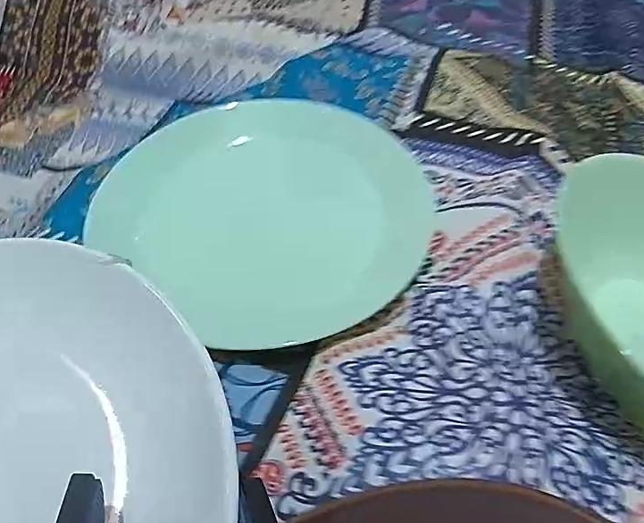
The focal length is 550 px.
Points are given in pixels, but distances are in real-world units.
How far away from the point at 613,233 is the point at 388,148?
0.431 feet

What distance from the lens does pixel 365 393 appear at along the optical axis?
0.690 ft

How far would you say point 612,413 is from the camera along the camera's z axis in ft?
0.646

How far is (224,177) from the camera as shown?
0.317m

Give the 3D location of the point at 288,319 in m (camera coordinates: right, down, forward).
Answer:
(-0.015, 0.025, 0.240)

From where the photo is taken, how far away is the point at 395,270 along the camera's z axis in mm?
254

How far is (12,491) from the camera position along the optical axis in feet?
0.402

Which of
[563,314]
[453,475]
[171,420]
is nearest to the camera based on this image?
[171,420]

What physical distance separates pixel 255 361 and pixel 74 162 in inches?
12.94

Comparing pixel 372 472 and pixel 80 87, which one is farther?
pixel 80 87

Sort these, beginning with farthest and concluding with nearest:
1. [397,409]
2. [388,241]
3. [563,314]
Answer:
[388,241]
[563,314]
[397,409]

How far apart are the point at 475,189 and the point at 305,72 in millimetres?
168

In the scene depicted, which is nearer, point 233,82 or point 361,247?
point 361,247

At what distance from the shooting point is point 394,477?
17.9cm

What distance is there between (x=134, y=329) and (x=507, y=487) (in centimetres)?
12.4

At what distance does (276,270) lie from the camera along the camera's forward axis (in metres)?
0.267

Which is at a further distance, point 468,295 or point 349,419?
point 468,295

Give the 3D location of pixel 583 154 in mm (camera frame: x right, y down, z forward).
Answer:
(178, -76, 336)

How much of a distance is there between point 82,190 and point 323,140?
0.149 m

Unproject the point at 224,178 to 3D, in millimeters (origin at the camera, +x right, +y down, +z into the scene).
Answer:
(-55, -48, 316)

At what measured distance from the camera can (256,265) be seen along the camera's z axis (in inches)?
10.62

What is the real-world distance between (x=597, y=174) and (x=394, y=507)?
176 mm

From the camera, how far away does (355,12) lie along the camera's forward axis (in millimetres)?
581
